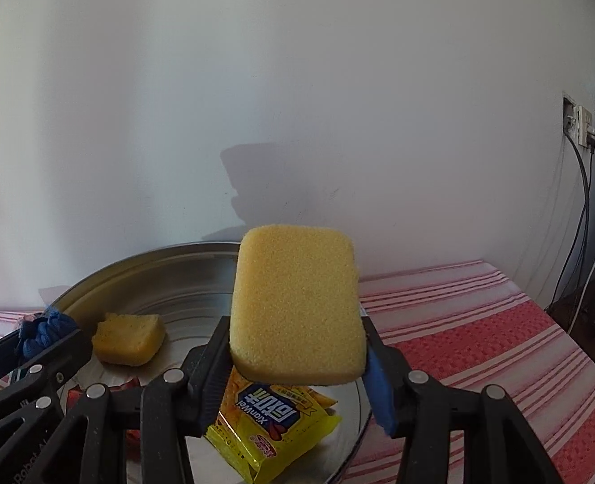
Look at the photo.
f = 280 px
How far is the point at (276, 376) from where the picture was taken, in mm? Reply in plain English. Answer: The point at (276, 376) has a depth from the camera of 92 millimetres.
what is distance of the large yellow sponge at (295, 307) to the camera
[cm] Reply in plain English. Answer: The range from the camera to the large yellow sponge at (295, 307) is 10.5 centimetres.
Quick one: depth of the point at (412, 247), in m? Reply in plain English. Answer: The point at (412, 247) is at a depth of 0.314 metres.
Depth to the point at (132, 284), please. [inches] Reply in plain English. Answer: Seen from the camera, the point at (132, 284) lies at a depth of 9.1 inches.
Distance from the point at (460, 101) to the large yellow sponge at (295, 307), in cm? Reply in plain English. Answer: The distance separating the large yellow sponge at (295, 307) and the point at (460, 101) is roughly 29.4 centimetres.
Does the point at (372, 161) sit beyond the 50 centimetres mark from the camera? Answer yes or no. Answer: no
